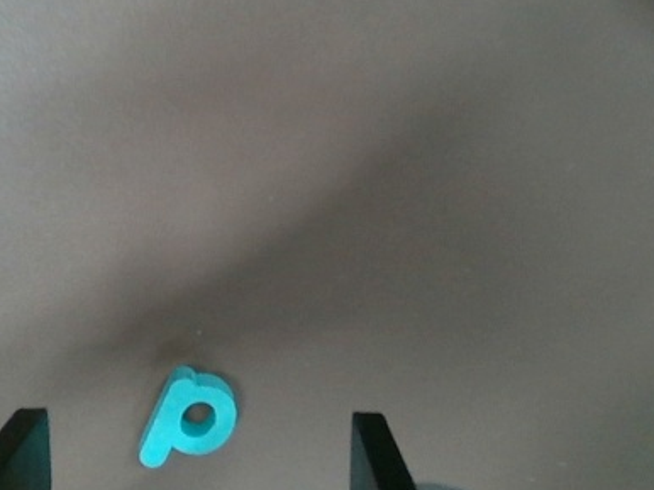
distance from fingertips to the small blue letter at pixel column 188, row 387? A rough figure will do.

0.04 metres away.

